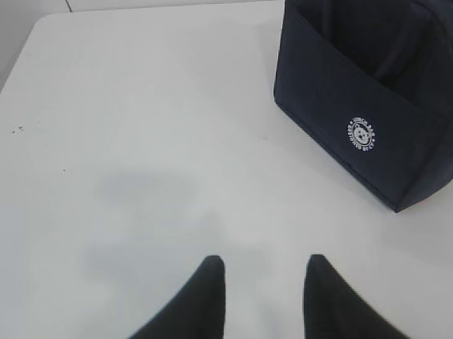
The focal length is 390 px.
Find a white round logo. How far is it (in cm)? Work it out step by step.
Position in the image: (361, 131)
Edges: (355, 118), (367, 150)
Span in the image = √((367 - 355)² + (150 - 118)²) = 34 px
Physical span ≈ 2.6 cm
Distance from the camera = focal length × physical span / span in the image = 390 × 2.6 / 34 = 29.8 cm
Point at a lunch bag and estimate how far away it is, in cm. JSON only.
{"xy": [398, 84], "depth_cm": 24.8}
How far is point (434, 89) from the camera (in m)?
0.228
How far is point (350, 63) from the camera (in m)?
0.269
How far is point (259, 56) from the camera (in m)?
0.458
